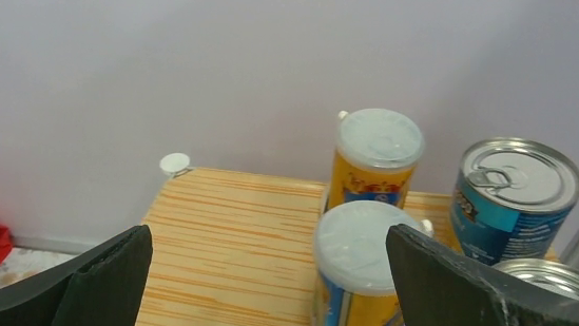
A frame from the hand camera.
left or right: which way does the white lid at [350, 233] go to reach the blue label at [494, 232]?
Answer: right
Based on this photo, does the end effector appear left of the orange-yellow jar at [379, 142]? Yes or no?
Answer: yes
Considering only the image's vertical axis, to reach the orange-yellow jar, which way does the blue label need to move?
Answer: up
Vertical direction only, in the image: which way is the white lid from the orange-yellow jar, up or down?
Answer: down
